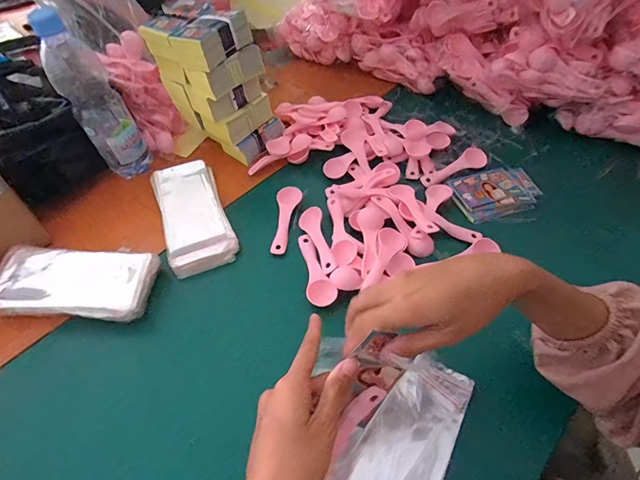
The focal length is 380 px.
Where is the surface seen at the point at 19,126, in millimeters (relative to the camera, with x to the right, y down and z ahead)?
(-416, -158, 520)

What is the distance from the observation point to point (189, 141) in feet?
2.078

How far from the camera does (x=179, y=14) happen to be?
0.529m

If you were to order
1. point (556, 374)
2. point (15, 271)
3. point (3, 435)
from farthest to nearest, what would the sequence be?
point (15, 271) → point (3, 435) → point (556, 374)

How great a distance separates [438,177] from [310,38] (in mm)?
412

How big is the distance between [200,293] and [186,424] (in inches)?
5.90

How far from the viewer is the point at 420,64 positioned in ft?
2.226

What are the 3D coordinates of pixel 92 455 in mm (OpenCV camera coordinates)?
(-235, 223, 391)

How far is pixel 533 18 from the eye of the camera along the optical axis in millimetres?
531

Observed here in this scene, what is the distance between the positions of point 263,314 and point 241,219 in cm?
15.1

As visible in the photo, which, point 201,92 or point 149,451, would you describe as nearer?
point 149,451

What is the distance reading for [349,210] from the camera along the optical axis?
527 mm

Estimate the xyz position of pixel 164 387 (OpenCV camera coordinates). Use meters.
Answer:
(-0.177, 0.169, 0.432)

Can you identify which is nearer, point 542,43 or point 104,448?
point 104,448

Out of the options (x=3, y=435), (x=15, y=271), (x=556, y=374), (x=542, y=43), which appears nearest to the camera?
(x=556, y=374)

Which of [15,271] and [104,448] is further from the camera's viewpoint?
[15,271]

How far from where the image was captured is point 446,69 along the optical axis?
0.640m

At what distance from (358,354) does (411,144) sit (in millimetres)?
404

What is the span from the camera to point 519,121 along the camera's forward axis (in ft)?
2.047

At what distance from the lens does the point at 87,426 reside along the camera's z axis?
0.405 metres

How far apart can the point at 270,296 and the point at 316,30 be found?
0.546 meters

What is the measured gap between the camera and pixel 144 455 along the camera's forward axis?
0.400 m

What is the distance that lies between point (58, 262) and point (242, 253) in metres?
0.220
